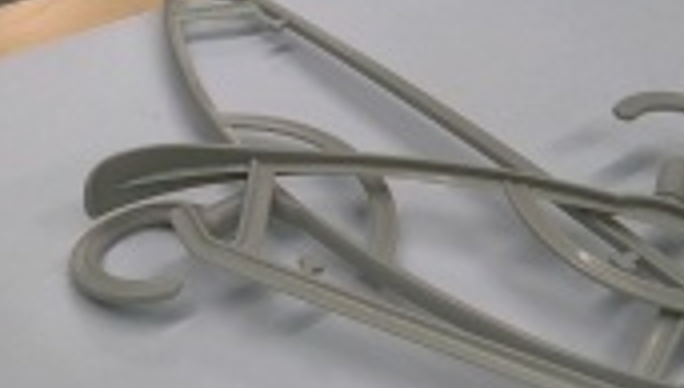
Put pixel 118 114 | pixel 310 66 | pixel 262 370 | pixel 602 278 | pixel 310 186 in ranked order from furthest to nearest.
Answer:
pixel 310 66 > pixel 118 114 > pixel 310 186 > pixel 602 278 > pixel 262 370

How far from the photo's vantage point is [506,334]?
0.312 metres

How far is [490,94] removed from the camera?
0.458 m

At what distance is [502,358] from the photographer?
1.008ft

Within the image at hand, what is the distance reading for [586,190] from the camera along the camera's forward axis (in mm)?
355

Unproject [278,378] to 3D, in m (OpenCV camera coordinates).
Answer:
(-0.023, 0.064, 0.300)

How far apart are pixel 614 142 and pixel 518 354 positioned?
16.5 centimetres

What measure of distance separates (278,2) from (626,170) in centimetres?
22.5

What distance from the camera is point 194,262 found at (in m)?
0.342

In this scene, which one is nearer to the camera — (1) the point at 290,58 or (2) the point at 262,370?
(2) the point at 262,370

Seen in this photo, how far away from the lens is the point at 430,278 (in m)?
0.347

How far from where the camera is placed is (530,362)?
0.305 metres

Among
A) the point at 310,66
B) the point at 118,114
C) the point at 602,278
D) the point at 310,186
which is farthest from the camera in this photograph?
the point at 310,66

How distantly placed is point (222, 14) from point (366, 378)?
0.260m

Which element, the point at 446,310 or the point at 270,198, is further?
the point at 270,198

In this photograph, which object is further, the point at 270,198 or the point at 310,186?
the point at 310,186

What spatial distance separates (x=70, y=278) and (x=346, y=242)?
10.9cm

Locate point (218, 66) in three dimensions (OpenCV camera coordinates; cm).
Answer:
(-6.6, -6.7, 45.9)

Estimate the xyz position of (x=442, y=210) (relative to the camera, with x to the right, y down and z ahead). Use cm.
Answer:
(4.2, 0.7, 38.1)

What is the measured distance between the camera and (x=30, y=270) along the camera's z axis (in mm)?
330

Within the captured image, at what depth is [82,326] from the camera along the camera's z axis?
0.310 meters

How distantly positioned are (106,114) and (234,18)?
4.29 inches

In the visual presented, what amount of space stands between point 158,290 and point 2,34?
0.260 meters
